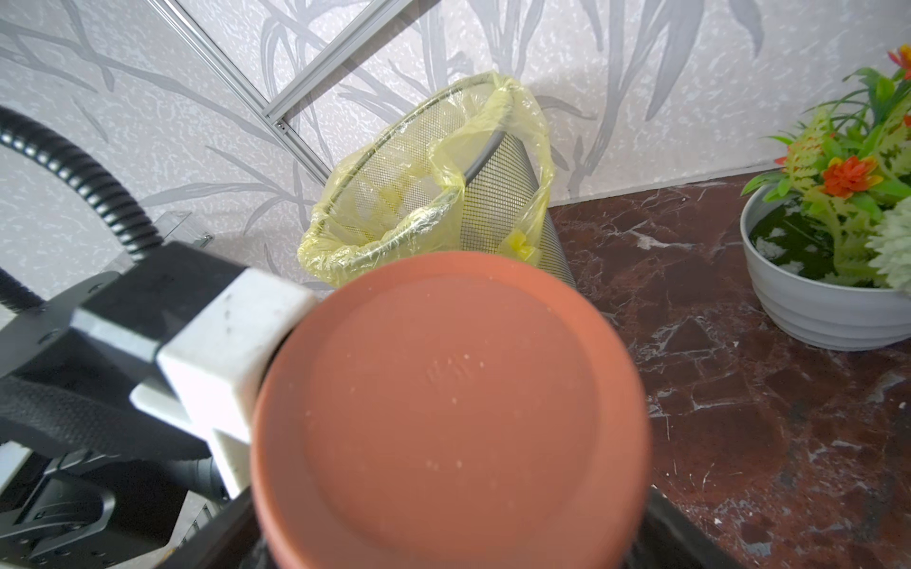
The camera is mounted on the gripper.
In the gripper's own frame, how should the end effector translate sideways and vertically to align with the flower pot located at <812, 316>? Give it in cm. 28.8 centimetres to the right, 4.4 centimetres down
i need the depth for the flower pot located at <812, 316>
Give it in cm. 25.2 centimetres
